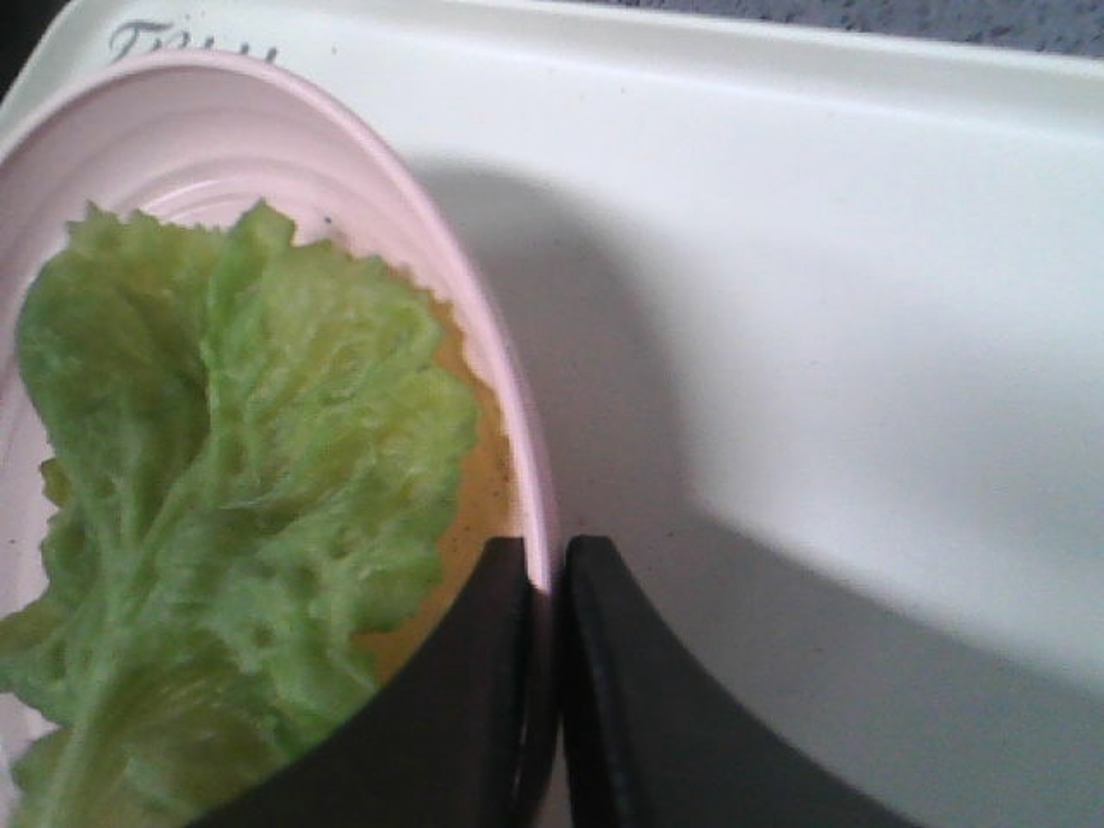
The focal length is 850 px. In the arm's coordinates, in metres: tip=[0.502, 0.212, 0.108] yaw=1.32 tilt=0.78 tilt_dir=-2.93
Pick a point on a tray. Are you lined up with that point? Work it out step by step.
Tray: at (787, 259)
Spot straight below the gripper: (647, 618)
Error right in the picture ≈ 0.030 m
Error up in the picture ≈ 0.070 m
Picture right, in the arm's axes = (cos(yaw), sin(yaw)) = (cos(1.32), sin(1.32)) = (0.248, 0.969)
Picture up, in the arm's axes = (-sin(yaw), cos(yaw)) = (-0.969, 0.248)
Move = error right * picture right + error up * picture up = 0.030 * (0.248, 0.969) + 0.070 * (-0.969, 0.248) = (-0.060, 0.046) m
Target = tip + move = (0.502, 0.212) + (-0.060, 0.046) = (0.442, 0.258) m
Distance to move = sqrt((-0.060)^2 + 0.046^2) = 0.076 m
Lined up (within 0.02 m)? 0.076 >= 0.02, so no
